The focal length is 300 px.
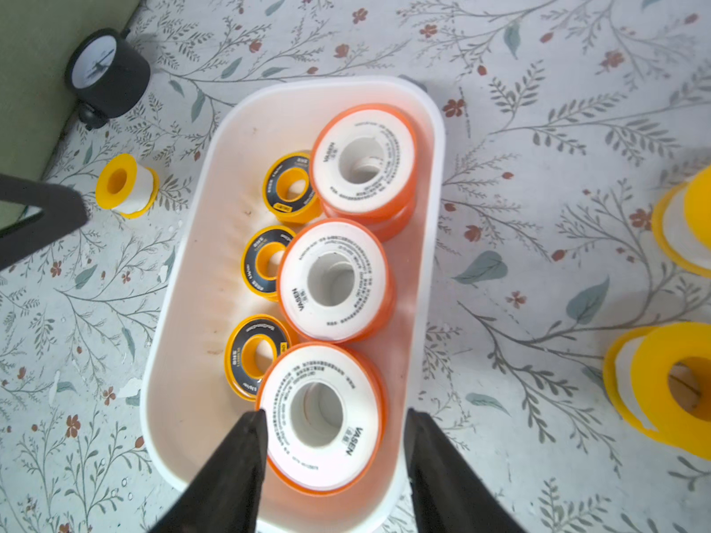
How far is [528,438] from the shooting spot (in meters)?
0.186

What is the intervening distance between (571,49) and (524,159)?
92 mm

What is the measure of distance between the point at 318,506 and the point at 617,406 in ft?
0.565

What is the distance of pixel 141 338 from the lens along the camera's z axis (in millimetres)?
265

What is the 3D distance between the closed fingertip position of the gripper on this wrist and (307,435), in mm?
86

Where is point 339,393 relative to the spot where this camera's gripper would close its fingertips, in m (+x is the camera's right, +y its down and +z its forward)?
(-0.003, 0.016, 0.069)

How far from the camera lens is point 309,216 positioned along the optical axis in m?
0.240

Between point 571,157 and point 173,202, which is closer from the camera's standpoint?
point 571,157

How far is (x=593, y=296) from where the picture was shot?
0.642 ft

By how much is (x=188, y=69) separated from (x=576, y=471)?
48.6 centimetres

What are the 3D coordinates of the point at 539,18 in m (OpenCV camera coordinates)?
(0.147, -0.186, 0.248)

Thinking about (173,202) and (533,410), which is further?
(173,202)

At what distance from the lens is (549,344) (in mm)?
195

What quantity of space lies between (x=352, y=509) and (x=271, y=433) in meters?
0.054

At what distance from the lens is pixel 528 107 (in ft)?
0.764

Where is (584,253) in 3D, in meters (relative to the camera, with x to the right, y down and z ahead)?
(0.145, -0.008, 0.202)

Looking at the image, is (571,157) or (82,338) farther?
(82,338)

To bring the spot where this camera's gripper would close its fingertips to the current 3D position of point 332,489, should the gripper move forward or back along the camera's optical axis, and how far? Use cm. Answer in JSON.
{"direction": "forward", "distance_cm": 5.9}

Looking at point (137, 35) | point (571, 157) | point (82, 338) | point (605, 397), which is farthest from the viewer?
point (137, 35)

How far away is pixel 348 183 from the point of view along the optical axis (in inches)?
7.73

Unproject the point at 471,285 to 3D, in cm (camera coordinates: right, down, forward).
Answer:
(7.9, 1.2, 21.3)

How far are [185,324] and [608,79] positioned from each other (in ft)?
1.115

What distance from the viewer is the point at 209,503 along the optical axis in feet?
0.202

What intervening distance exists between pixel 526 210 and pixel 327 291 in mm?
148

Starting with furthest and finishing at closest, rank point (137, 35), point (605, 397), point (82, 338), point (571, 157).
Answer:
point (137, 35)
point (82, 338)
point (571, 157)
point (605, 397)

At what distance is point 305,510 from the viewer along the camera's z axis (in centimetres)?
15.3

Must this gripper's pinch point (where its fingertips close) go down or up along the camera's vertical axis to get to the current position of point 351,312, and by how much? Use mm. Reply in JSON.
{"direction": "up", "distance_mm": 24}
